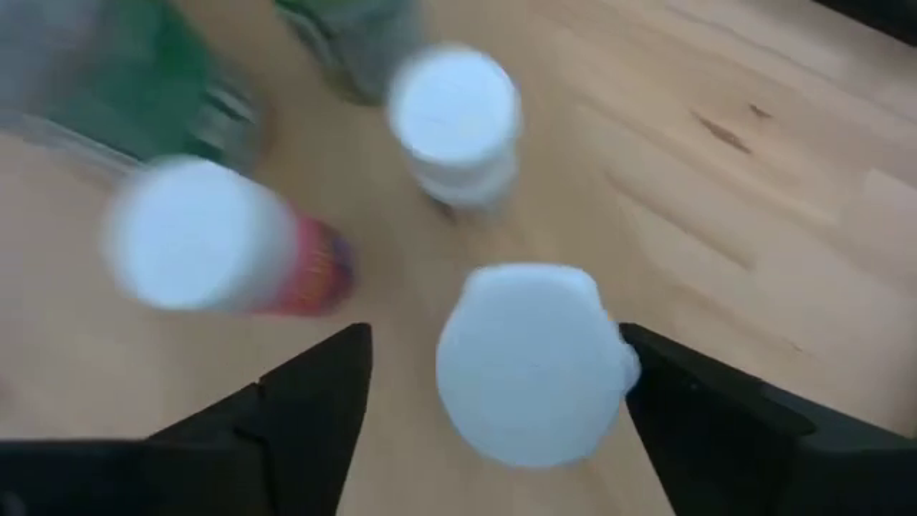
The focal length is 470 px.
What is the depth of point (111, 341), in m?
0.239
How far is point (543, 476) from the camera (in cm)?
17.0
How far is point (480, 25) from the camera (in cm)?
20.0
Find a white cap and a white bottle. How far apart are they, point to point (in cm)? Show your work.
White cap: at (202, 227), depth ≈ 11.1 cm
White bottle: at (453, 98), depth ≈ 12.1 cm
Difference in the image plane ≈ 6.9 cm
Depth difference = 12.1 − 11.1 = 1.0 cm
Straight-line distance = √(difference in the image plane² + depth difference²) = √(6.9² + 1.0²) = 7.0 cm
